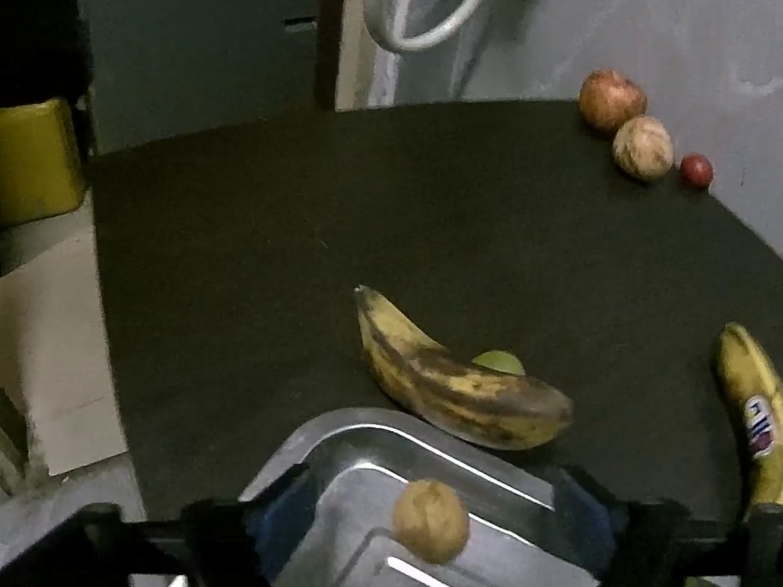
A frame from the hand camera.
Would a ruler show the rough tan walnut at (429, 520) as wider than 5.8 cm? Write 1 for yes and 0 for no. 0
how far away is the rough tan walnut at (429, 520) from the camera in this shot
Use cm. 18.4 cm
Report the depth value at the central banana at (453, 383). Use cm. 20.7 cm
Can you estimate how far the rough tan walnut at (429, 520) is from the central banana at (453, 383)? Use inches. 2.0 in
